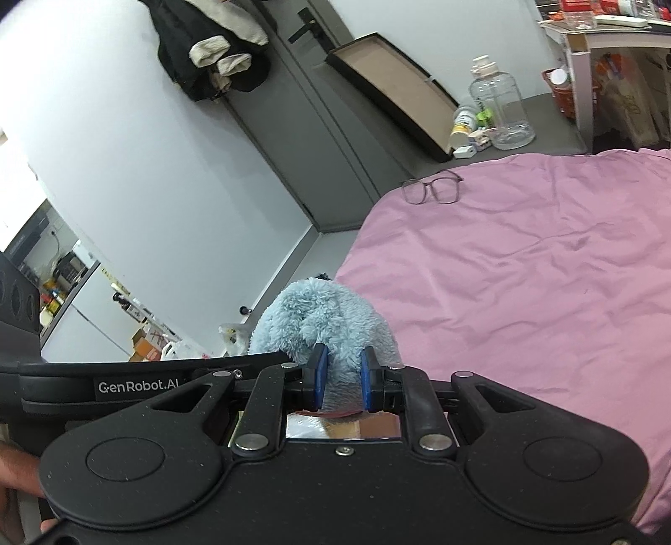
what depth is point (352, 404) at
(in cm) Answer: 14.0 centimetres
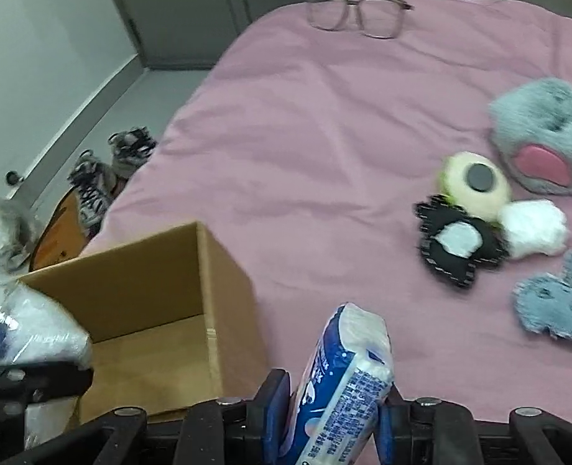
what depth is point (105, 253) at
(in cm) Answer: 27.2 centimetres
